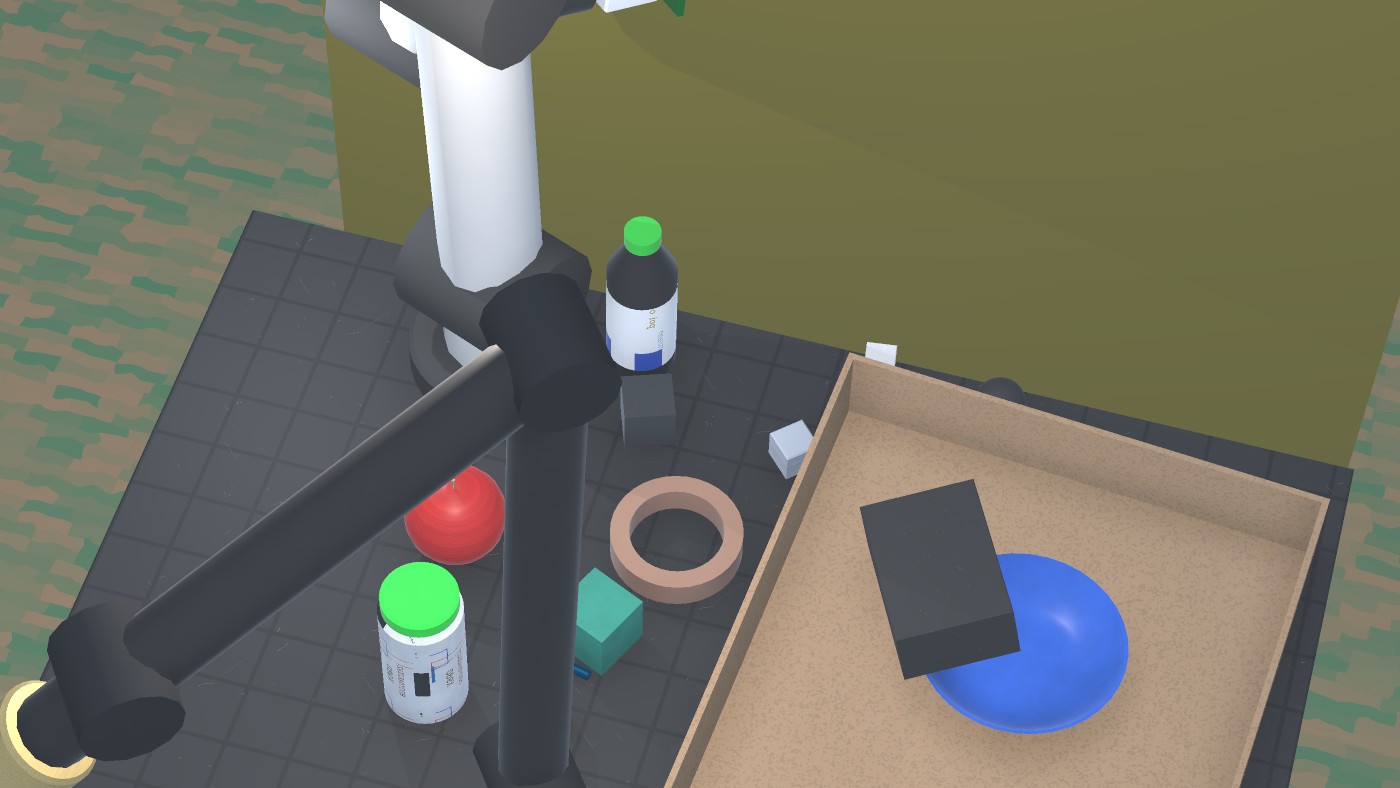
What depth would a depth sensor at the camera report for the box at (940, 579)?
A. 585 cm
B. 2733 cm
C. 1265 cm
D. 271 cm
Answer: D. 271 cm
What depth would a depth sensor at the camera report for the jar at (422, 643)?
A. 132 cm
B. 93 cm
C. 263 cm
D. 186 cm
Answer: C. 263 cm
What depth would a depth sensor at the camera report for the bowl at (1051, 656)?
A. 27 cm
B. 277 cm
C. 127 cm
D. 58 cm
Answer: B. 277 cm
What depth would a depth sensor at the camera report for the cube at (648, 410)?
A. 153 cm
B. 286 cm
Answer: B. 286 cm
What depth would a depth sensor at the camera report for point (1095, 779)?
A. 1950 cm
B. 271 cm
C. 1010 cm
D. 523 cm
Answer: B. 271 cm
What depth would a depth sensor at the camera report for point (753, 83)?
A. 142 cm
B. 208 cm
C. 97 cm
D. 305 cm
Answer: D. 305 cm
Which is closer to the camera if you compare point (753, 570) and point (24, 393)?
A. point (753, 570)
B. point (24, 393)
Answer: A. point (753, 570)
